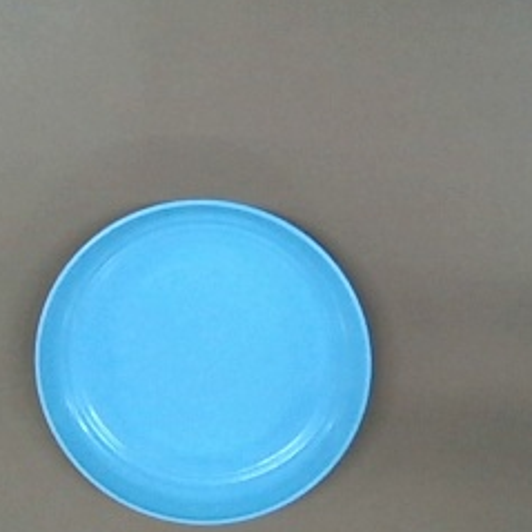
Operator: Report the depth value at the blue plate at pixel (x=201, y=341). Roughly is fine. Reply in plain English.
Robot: The z-distance from the camera to the blue plate at pixel (x=201, y=341) is 52 cm.
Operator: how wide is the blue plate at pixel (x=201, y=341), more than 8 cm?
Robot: Yes
